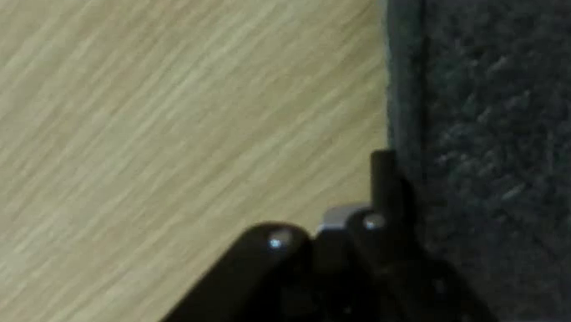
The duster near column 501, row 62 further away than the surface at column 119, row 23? No
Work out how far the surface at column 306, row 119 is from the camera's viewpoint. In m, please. About 0.193 m
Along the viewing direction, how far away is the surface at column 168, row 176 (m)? About 0.204 m
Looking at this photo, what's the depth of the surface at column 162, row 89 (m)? About 0.189 m
